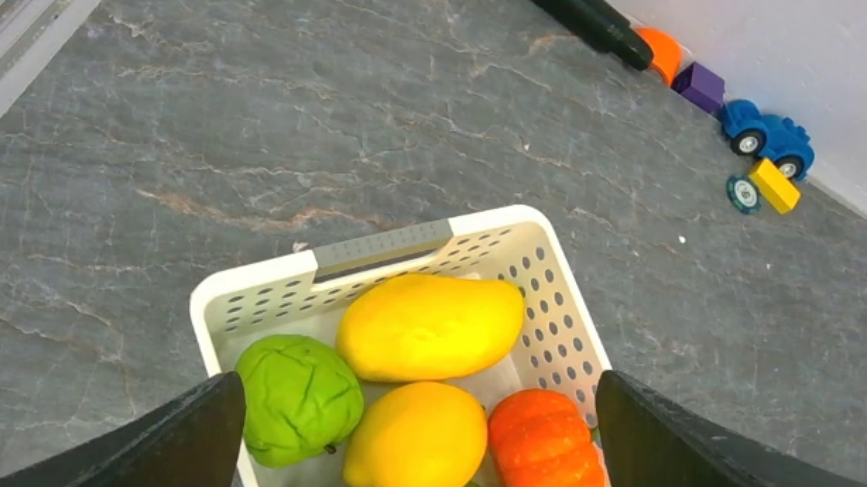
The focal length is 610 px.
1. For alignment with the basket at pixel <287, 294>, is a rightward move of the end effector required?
no
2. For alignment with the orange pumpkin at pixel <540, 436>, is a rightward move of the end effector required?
yes
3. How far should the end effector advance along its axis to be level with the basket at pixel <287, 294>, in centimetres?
approximately 13.1 centimetres
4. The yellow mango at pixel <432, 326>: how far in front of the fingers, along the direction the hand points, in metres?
approximately 0.133 metres
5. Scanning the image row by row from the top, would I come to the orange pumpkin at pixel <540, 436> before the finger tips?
no
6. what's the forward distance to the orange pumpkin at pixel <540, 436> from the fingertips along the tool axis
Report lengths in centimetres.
approximately 7.5 centimetres
